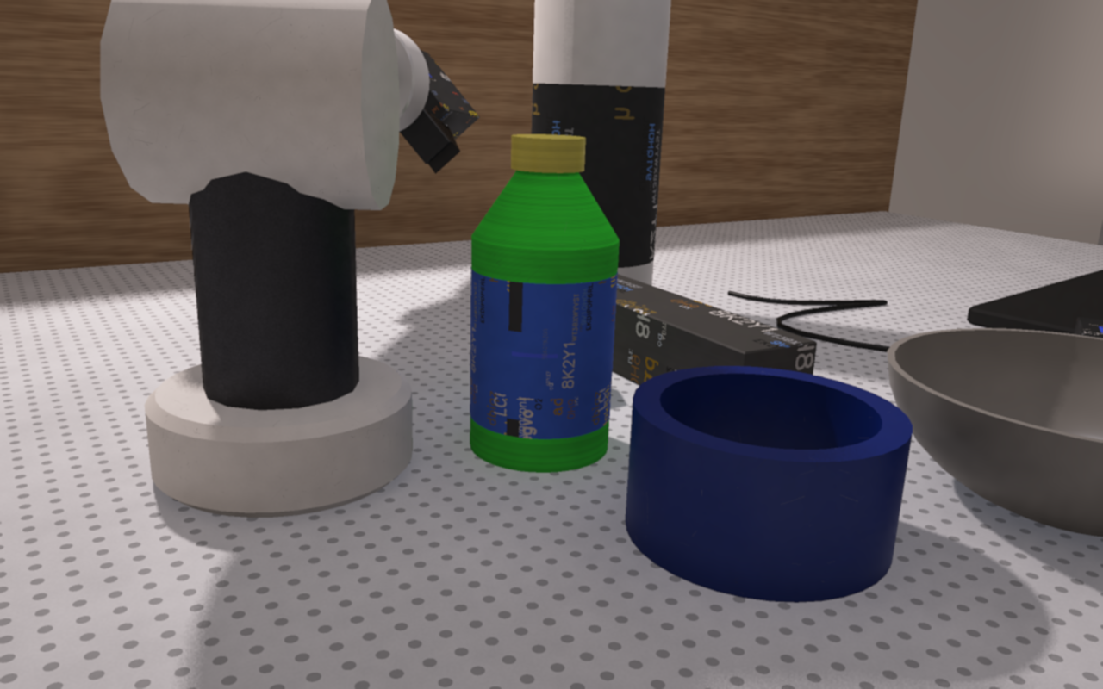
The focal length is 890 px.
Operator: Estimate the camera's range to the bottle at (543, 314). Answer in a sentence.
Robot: Along the camera's viewing axis, the bottle at (543, 314) is 35.0 centimetres out.
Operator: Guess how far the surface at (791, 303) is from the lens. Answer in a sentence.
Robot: The estimated depth of the surface at (791, 303) from the camera is 67.4 centimetres.
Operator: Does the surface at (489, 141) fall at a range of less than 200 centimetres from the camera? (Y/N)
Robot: Y
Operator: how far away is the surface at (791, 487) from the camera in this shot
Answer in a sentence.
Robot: The depth of the surface at (791, 487) is 27.0 centimetres.
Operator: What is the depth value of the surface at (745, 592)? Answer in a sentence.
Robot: In this image, the depth of the surface at (745, 592) is roughly 28.2 centimetres.
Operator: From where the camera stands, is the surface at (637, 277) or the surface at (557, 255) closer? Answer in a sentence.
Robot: The surface at (637, 277) and the surface at (557, 255) differ in depth, and the closer of them is the surface at (557, 255).
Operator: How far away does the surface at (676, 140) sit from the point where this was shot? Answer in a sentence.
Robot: From the lens, the surface at (676, 140) is about 101.7 centimetres away.
